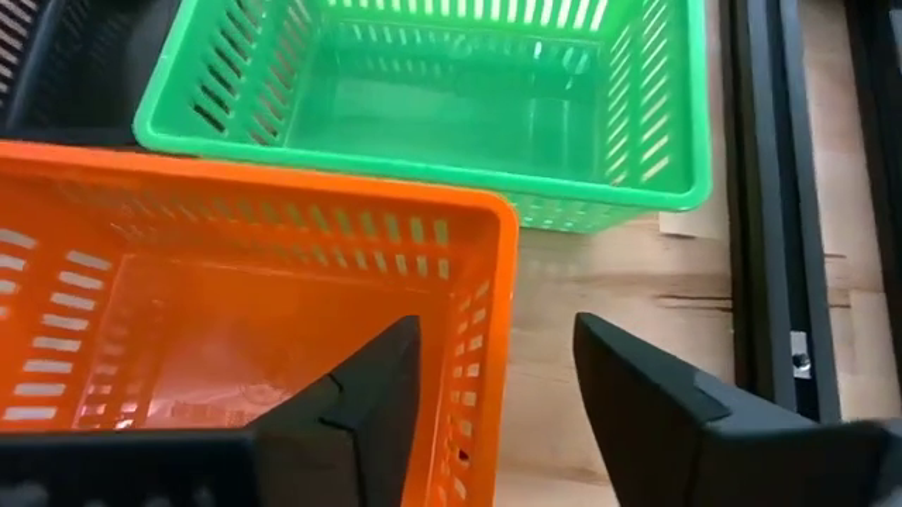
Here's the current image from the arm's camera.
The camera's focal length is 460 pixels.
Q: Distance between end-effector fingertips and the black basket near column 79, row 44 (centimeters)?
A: 23.5 centimeters
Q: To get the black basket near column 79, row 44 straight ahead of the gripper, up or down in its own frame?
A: up
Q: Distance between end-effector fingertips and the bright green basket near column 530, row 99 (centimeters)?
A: 12.3 centimeters
